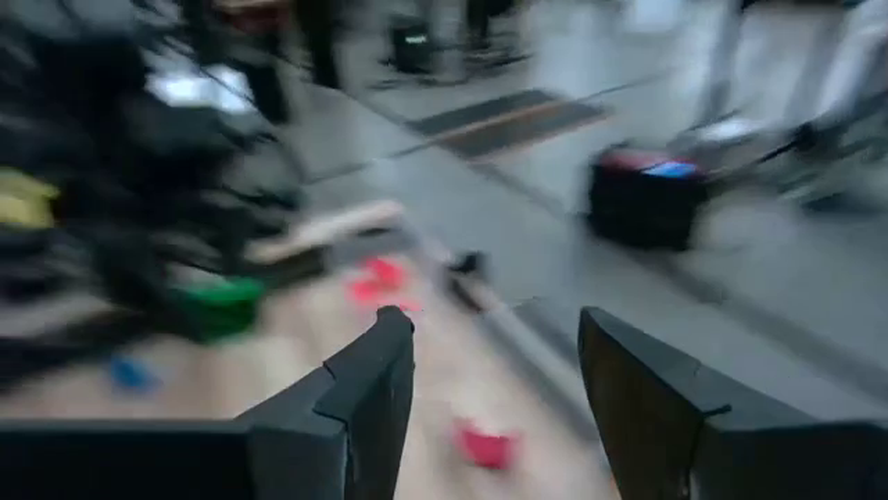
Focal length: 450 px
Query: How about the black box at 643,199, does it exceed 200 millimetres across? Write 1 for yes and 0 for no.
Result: 1
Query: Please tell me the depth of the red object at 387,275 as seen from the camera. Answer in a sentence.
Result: I'd estimate 677 millimetres.
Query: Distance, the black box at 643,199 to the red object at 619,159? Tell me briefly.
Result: About 217 millimetres apart.
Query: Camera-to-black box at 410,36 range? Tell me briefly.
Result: Somewhere near 4910 millimetres.
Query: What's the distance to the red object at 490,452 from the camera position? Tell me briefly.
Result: About 442 millimetres.
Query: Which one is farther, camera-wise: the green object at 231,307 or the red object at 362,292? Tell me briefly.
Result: Farther: the red object
